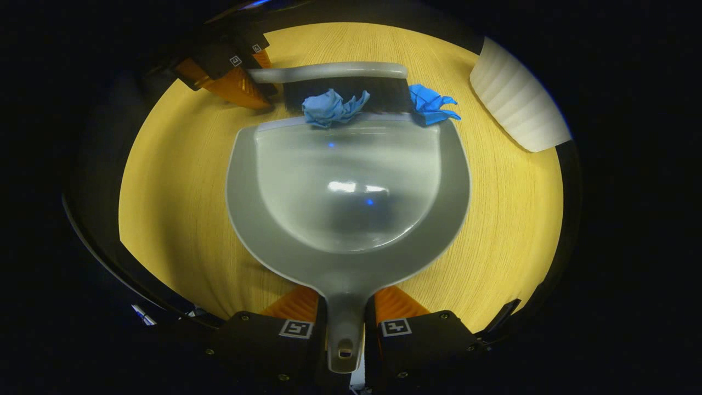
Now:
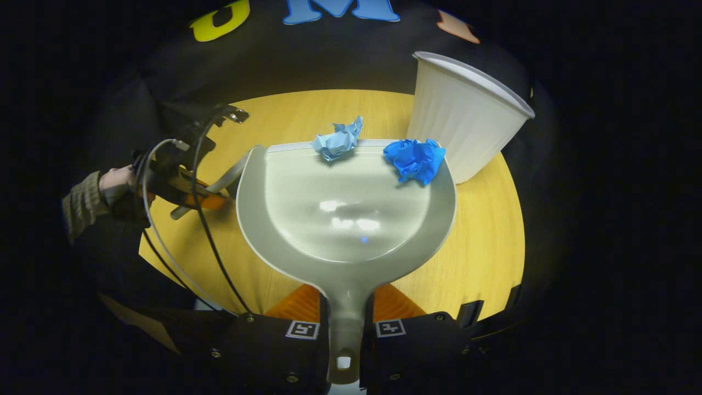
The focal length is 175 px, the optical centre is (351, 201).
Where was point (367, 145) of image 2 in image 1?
moved
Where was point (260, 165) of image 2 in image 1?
moved
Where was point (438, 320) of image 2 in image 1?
on the gripper
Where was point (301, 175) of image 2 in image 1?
moved
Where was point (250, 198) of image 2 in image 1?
moved
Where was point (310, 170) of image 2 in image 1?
moved
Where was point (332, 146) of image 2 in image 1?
moved
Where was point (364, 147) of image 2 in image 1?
moved
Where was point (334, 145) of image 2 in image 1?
moved
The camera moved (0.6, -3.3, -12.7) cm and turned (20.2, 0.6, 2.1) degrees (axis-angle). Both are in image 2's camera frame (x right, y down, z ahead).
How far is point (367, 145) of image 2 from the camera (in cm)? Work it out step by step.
Same point in image 1: it moved, so can't triangulate
Depth by eye ≈ 16.2 cm
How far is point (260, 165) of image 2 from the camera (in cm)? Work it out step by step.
Same point in image 1: it moved, so can't triangulate
Depth by eye ≈ 15.4 cm
